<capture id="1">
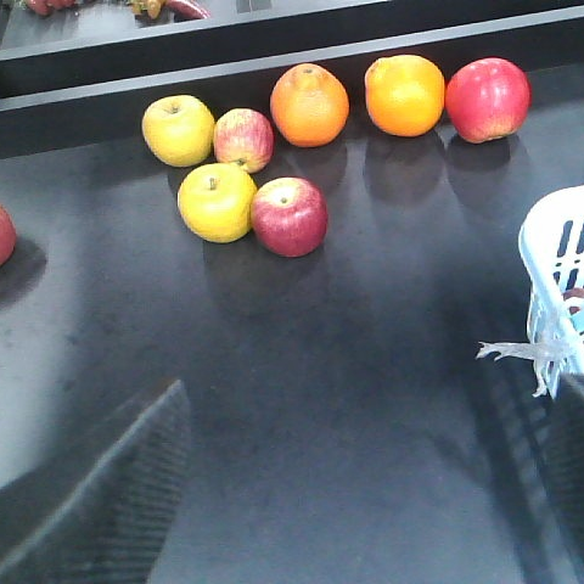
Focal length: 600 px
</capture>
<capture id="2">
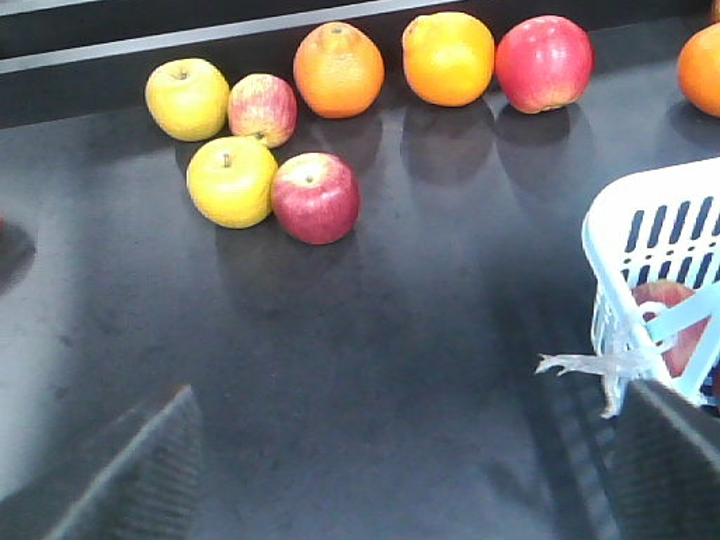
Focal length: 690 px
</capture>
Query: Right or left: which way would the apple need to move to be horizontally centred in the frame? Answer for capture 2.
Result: left
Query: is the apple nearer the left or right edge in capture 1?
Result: right
